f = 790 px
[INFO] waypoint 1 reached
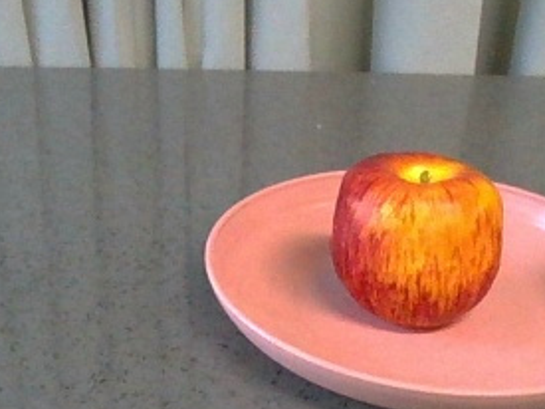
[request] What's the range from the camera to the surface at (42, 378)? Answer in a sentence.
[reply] It's roughly 11.9in from the lens.
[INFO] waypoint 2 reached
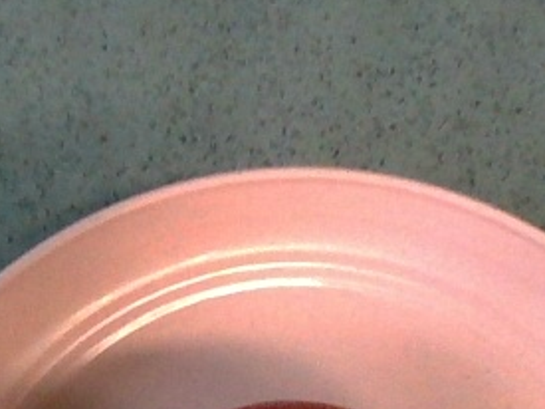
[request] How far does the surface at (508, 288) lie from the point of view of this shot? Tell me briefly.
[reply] About 7.7in from the camera.
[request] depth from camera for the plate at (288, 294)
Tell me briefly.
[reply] Somewhere near 8.0in.
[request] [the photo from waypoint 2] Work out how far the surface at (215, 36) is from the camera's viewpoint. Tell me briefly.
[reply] About 10.7in from the camera.
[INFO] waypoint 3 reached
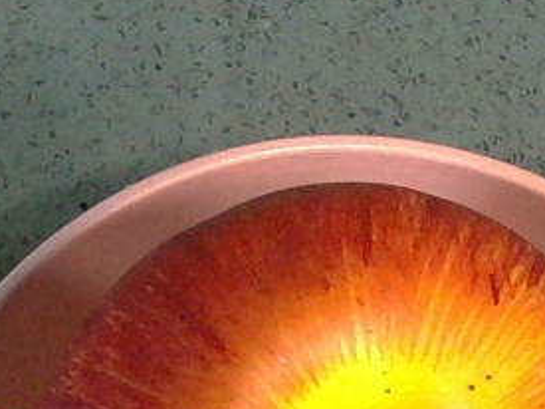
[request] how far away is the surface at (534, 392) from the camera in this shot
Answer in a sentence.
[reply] The depth is 2.9in.
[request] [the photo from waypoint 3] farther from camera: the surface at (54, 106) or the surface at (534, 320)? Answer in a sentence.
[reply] The surface at (54, 106) sits farther back.
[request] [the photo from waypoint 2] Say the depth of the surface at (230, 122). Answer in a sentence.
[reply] I'd say 9.9in.
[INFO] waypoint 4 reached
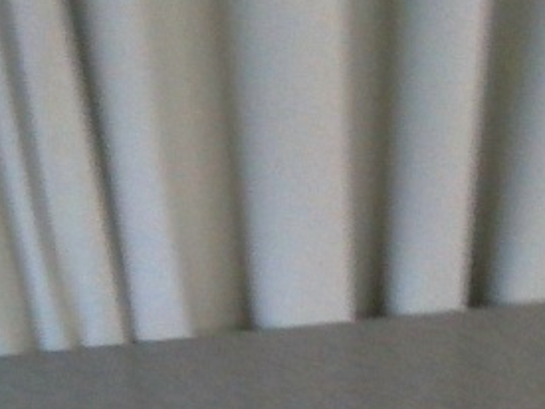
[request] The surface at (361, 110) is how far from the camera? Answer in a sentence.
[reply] The surface at (361, 110) sits about 26.4in away.
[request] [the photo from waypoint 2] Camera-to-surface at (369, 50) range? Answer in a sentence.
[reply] That's 10.7in.
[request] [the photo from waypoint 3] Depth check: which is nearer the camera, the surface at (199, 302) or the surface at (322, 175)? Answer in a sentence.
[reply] It looks like the surface at (199, 302) is nearer.
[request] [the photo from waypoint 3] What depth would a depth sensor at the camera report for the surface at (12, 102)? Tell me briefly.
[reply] Estimated at 7.7in.
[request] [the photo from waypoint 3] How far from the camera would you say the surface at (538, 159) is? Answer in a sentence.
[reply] I'd say 7.5in.
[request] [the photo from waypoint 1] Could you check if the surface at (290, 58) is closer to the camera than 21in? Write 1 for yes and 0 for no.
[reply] 0
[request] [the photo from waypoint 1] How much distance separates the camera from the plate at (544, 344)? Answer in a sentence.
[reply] Its depth is about 12.9in.
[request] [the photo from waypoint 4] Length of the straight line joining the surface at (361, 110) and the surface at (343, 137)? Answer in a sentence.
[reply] My estimate is 1.1in.
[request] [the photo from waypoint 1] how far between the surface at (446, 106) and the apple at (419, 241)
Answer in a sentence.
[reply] My estimate is 14.6in.
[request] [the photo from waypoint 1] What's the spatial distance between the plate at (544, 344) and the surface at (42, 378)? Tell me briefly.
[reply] Estimated: 8.1in.
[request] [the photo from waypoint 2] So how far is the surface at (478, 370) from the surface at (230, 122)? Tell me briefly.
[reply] Approximately 4.2in.
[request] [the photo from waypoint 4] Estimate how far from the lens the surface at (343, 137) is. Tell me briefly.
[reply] 26.1in.
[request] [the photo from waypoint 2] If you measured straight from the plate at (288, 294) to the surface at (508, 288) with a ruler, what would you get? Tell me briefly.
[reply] roughly 2.2in
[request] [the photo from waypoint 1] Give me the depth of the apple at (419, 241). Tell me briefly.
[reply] Around 11.9in.
